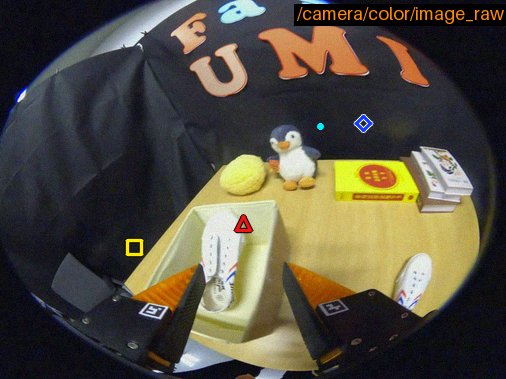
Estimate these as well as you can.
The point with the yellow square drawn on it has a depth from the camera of 88 centimetres.
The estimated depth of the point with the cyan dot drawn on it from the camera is 66 centimetres.
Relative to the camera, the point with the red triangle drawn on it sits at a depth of 35 centimetres.
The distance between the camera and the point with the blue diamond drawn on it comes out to 54 centimetres.
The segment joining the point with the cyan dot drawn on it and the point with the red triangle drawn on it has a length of 59 centimetres.
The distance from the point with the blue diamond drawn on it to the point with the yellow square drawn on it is 146 centimetres.
